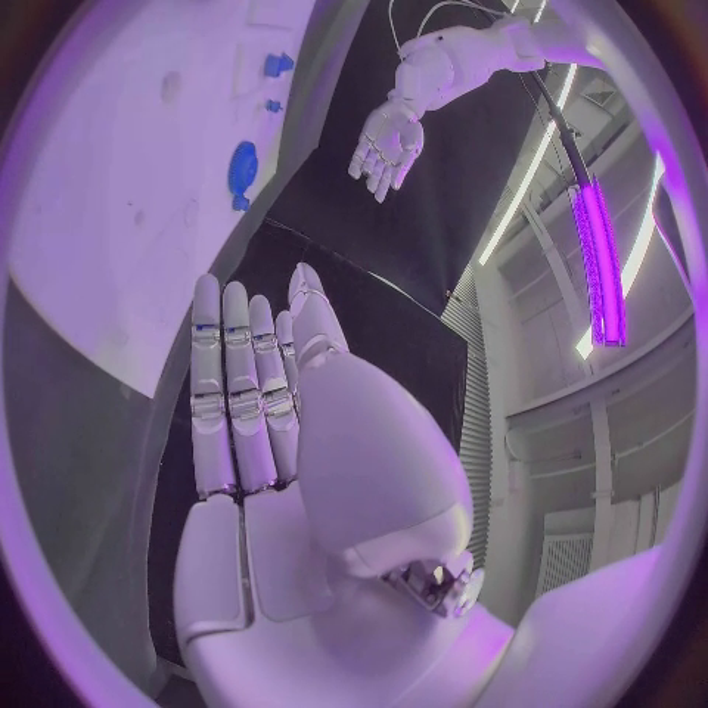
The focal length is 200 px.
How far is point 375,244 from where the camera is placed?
3.007 feet

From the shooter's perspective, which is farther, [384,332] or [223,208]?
[384,332]

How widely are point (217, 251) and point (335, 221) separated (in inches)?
28.74

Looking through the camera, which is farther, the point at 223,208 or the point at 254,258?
the point at 254,258

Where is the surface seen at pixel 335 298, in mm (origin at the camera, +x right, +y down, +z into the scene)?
(-53, -199, 891)

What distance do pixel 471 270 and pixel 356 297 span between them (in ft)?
4.777

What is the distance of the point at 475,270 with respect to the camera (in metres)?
1.736

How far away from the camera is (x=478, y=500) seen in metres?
1.043

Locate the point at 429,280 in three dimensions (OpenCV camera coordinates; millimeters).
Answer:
(459, -322, 1026)

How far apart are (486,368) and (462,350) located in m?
0.453

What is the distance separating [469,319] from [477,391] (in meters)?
0.481

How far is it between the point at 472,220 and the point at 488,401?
42.46 inches

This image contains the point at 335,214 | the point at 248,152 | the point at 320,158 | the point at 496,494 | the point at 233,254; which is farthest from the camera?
the point at 496,494

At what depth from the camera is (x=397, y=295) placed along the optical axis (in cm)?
102.1

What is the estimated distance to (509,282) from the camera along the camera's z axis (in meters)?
2.167

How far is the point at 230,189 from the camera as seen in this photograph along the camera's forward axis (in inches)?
7.96

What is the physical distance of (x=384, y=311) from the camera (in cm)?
96.8

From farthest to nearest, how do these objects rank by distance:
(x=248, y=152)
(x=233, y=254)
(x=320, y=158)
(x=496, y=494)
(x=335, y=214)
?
1. (x=496, y=494)
2. (x=335, y=214)
3. (x=320, y=158)
4. (x=233, y=254)
5. (x=248, y=152)

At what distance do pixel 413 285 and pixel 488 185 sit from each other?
60.0 cm

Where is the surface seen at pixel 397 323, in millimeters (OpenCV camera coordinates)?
(253, -120, 983)

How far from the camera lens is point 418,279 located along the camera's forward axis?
3.349 ft

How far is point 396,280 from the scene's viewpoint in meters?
1.031

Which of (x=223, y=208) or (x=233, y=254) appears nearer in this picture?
(x=223, y=208)
